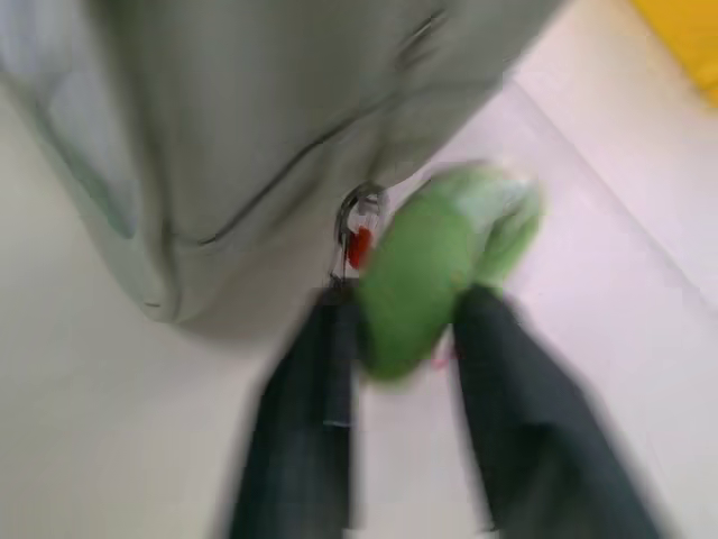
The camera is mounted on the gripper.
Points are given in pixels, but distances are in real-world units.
**Question:** Please determine how far apart the spot at 390,249 and the spot at 456,237 are.
**Answer:** 1.4 cm

**Question:** How far back from the lens is the spot at 456,237?
**Answer:** 9.0 cm

**Question:** What is the depth value of the spot at 522,353?
**Answer:** 7.1 cm

**Question:** Tell me the distance from the viewpoint to the spot at 339,370.
**Answer:** 6.9 cm

**Question:** From the camera, how far is the spot at 387,249?
**Answer:** 8.9 cm

**Question:** does the camera sit more than 4 cm from the spot at 394,314
Write 1 for yes and 0 for no.
**Answer:** 1

